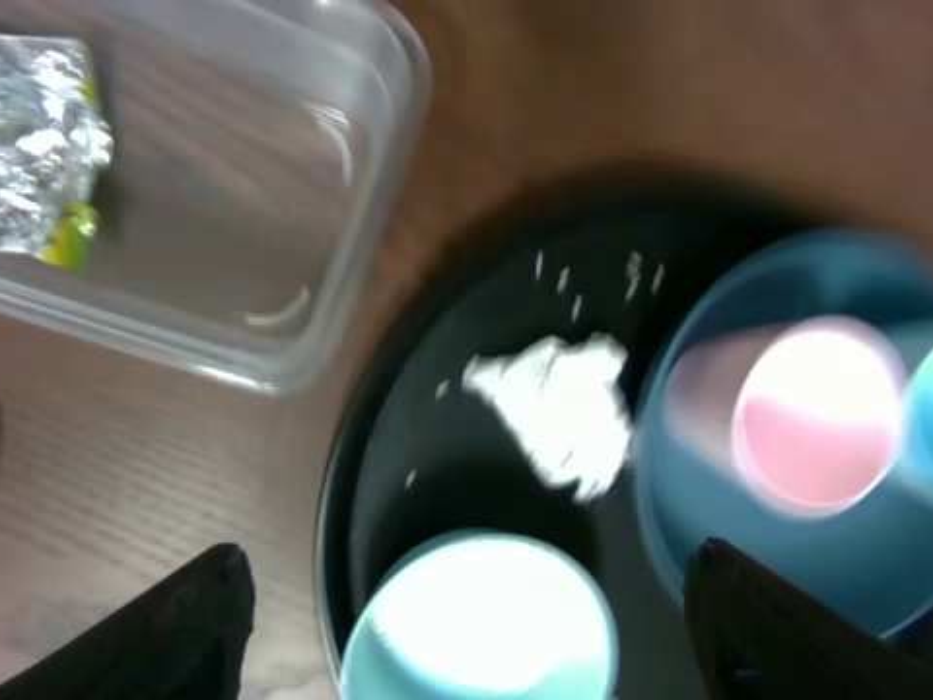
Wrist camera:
Q1. Could you tell me how far to the left or right the light-blue bowl at [879, 557] is from the fingers? Answer in a sentence.
A1. I need to move sideways to line up with the light-blue bowl at [879, 557], and the move is 0.216 m to the right.

Q2. How far forward is the pink cup, measured from the fingertips along where the gripper points? Answer in a sentence.
A2. Depth-wise, along the approach, the pink cup lies in front of the fingers by 0.161 m.

Q3. Operator question: is the pink cup to the gripper's left in this view? Return a boolean.
A3. false

Q4. how far ahead of the gripper tips is the light-blue bowl at [879, 557] along its axis
Answer in a sentence.
A4. Moving straight along its axis, the tool tip reaches the level of the light-blue bowl at [879, 557] after 0.178 m.

